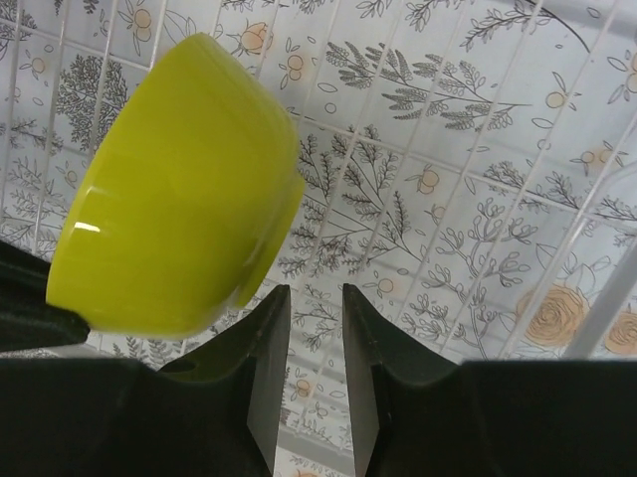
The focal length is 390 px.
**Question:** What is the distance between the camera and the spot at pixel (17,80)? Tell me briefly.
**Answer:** The spot at pixel (17,80) is at a depth of 0.256 m.

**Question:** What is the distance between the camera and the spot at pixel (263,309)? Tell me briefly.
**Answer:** The spot at pixel (263,309) is at a depth of 0.114 m.

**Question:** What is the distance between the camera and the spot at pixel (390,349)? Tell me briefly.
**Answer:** The spot at pixel (390,349) is at a depth of 0.084 m.

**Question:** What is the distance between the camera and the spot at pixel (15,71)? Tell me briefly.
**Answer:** The spot at pixel (15,71) is at a depth of 0.255 m.

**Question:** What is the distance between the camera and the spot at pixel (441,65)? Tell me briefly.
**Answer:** The spot at pixel (441,65) is at a depth of 0.207 m.

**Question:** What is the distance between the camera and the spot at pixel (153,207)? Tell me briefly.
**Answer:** The spot at pixel (153,207) is at a depth of 0.098 m.

